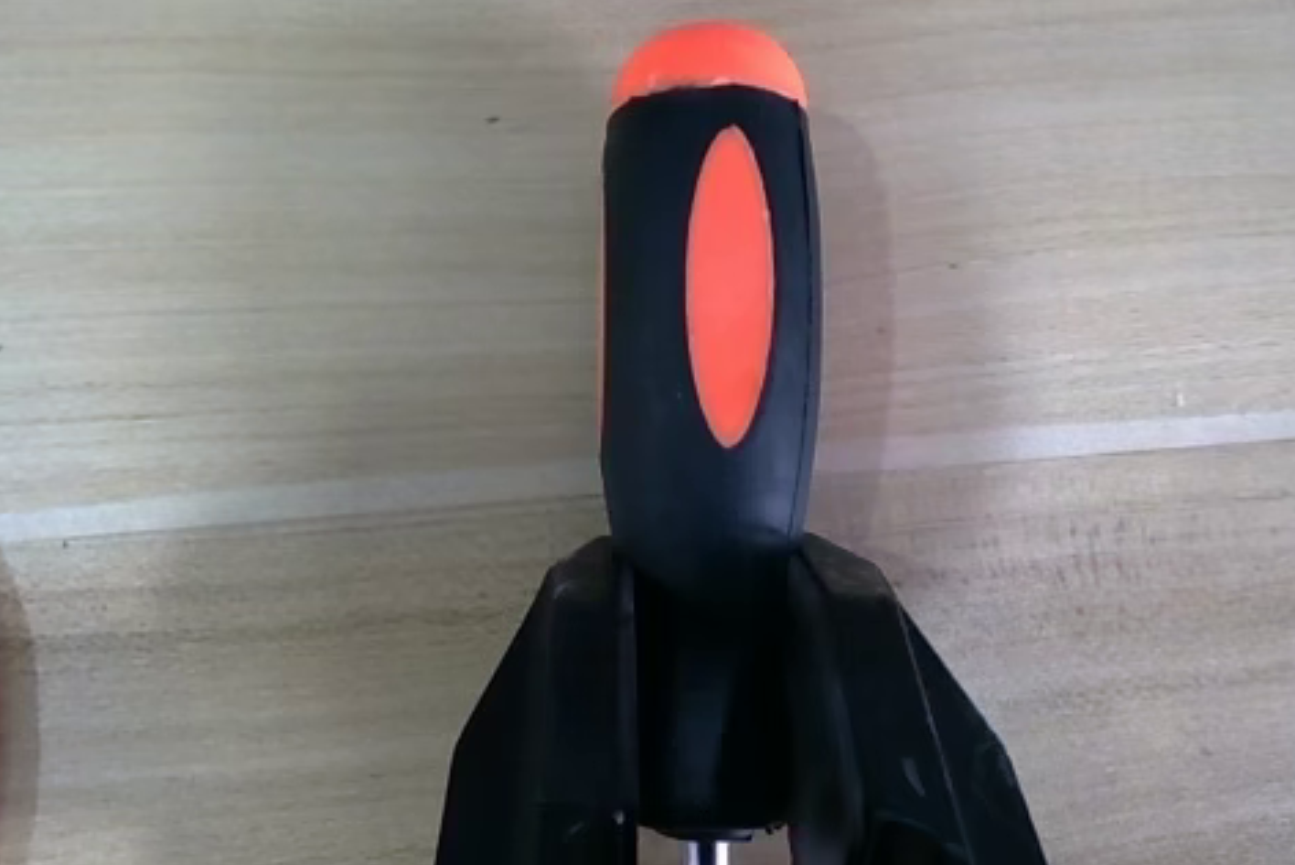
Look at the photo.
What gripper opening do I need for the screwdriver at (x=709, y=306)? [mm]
~22 millimetres.
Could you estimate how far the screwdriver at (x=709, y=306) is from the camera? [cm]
~10.5 centimetres.
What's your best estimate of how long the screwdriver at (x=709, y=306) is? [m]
~0.058 metres.
